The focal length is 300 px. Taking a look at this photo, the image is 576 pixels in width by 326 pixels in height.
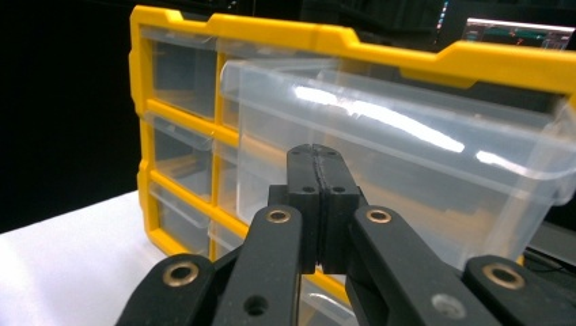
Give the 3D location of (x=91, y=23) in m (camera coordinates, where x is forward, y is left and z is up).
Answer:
(0.855, 0.571, 0.406)

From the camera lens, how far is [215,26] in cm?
25.2

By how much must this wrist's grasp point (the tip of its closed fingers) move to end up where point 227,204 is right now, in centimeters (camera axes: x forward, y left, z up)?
(20.4, 7.3, -3.8)

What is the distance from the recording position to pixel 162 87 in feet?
1.111

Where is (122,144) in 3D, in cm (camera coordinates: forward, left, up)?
(101.7, 56.9, 6.3)

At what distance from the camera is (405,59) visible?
170 mm

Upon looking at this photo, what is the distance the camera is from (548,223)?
1302mm

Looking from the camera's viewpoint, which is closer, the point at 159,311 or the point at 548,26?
the point at 159,311

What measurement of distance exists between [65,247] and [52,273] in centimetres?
4.8

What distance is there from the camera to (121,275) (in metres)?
0.376

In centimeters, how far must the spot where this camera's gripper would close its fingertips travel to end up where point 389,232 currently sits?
4.8

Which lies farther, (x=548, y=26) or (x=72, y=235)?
(x=548, y=26)

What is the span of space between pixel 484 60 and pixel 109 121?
106.2 centimetres

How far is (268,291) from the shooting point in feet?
0.169

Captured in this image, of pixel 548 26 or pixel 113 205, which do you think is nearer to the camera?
pixel 113 205

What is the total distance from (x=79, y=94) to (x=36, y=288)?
2.335ft

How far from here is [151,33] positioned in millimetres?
310

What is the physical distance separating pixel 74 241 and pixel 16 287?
8.5 centimetres

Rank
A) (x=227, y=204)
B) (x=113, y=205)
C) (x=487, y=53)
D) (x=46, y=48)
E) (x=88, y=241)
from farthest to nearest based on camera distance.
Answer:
(x=46, y=48) → (x=113, y=205) → (x=88, y=241) → (x=227, y=204) → (x=487, y=53)

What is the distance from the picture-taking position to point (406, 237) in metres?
0.066

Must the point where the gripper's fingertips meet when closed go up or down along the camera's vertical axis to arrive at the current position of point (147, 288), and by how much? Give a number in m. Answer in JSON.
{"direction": "down", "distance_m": 0.017}

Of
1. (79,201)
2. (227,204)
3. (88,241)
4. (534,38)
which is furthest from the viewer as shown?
(534,38)

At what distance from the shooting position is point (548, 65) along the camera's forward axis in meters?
0.136

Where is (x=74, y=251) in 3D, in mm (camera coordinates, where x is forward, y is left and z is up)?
(399, 291, -122)

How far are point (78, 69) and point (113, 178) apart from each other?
0.364 meters

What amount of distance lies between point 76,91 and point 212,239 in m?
0.800

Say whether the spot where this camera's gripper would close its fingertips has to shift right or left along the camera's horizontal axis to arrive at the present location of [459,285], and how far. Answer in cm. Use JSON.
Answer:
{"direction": "right", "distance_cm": 2.2}
